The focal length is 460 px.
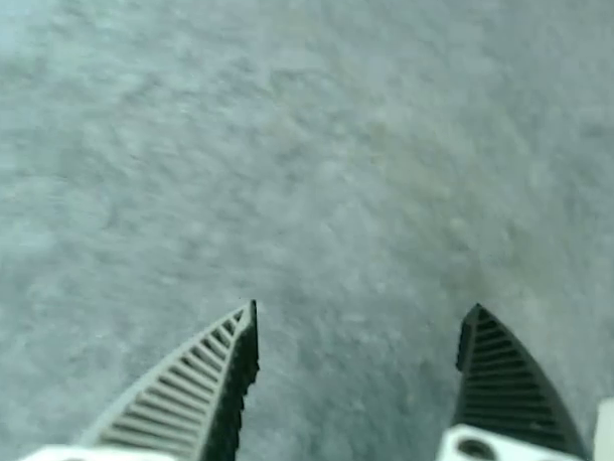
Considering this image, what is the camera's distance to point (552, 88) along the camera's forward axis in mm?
179

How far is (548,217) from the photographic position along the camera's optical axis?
16.8 cm

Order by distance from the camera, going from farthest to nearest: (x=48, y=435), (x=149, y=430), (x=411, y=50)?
(x=411, y=50) → (x=48, y=435) → (x=149, y=430)

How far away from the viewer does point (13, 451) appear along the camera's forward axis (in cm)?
12.4

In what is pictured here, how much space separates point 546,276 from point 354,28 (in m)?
0.11

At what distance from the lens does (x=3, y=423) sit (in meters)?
0.12

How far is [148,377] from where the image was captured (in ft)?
0.30

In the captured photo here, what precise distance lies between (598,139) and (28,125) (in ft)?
0.67

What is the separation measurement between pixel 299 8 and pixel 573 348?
15.5cm

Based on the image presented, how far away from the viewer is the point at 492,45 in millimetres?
179

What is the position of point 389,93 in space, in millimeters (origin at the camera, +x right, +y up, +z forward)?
(30, 51, 171)

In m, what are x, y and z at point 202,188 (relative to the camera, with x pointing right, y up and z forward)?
(-0.035, 0.014, 0.151)

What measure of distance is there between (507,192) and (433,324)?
57mm

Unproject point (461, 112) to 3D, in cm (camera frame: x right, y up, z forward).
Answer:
(5.8, 4.4, 17.4)

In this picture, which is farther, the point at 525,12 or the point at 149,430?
the point at 525,12

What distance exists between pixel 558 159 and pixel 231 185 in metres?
0.12

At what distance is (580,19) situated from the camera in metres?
0.18

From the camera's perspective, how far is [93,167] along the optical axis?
14.8 cm

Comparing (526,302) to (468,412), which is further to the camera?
(526,302)

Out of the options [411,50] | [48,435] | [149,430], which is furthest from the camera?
[411,50]

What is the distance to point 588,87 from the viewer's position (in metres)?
0.18

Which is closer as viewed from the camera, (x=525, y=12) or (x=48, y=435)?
(x=48, y=435)

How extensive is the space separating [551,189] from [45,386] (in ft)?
0.59
